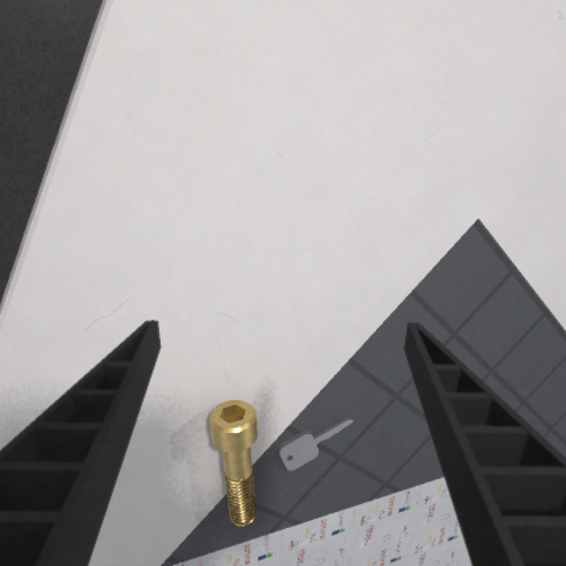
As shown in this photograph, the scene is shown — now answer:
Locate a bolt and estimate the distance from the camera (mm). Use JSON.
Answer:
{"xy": [234, 445], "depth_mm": 271}

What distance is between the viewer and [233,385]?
0.286 meters

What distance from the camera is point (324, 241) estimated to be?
26.7 centimetres

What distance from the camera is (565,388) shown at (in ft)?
1.337

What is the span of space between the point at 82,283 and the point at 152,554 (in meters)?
0.184

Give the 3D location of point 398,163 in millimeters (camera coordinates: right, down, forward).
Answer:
(59, -61, 263)

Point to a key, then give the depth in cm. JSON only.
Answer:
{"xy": [306, 445], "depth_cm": 32.2}

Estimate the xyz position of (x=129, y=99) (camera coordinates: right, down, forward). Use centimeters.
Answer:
(-6.1, -7.4, 20.4)

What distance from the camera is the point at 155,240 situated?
0.766 feet

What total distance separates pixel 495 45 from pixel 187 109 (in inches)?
6.28

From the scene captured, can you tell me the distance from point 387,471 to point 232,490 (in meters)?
0.126

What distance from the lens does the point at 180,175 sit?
0.738 feet

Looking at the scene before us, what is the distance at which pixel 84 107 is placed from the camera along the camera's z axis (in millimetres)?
199

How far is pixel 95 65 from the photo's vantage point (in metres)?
0.194

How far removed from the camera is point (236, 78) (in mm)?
215
